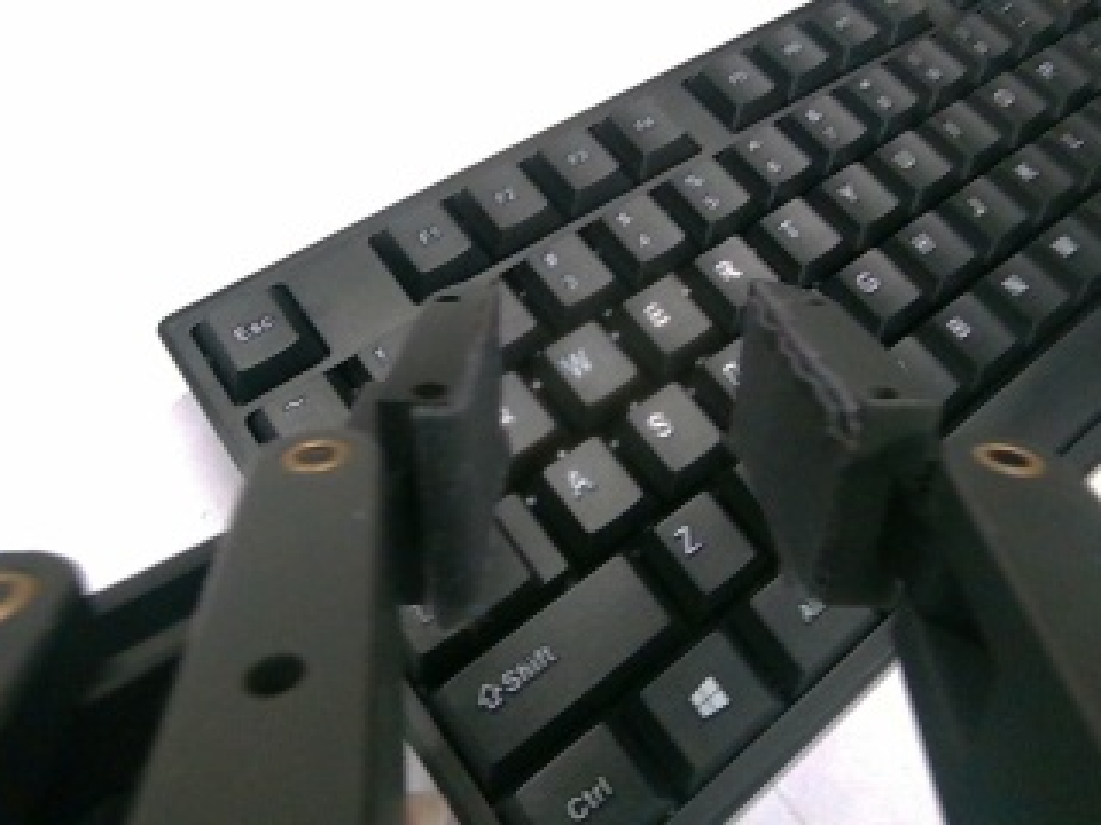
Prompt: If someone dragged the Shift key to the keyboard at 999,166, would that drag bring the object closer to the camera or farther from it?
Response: farther

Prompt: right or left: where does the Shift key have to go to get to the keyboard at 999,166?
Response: right

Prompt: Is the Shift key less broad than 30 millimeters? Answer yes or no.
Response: yes

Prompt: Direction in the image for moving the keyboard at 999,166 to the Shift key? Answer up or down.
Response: down

